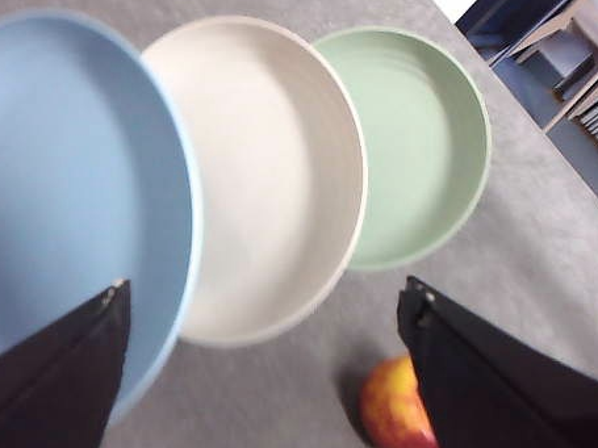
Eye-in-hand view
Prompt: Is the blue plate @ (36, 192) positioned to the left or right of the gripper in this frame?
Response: Left

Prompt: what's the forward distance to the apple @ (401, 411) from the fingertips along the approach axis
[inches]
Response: 8.0 in

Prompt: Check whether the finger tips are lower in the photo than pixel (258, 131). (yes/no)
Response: Yes

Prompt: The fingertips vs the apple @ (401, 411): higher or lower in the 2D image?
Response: Higher

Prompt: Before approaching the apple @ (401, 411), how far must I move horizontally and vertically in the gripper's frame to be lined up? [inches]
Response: Right by 3.5 in; down by 8.4 in

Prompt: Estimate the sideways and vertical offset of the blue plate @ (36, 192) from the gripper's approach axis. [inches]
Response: Left by 4.8 in; down by 1.8 in

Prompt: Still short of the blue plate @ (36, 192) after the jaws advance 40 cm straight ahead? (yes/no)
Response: No

